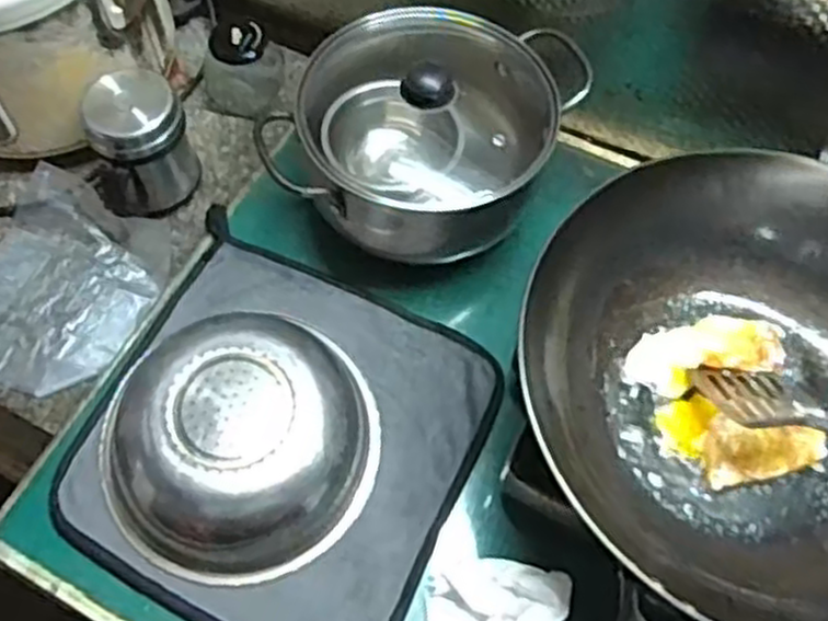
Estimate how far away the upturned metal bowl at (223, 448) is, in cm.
63.5
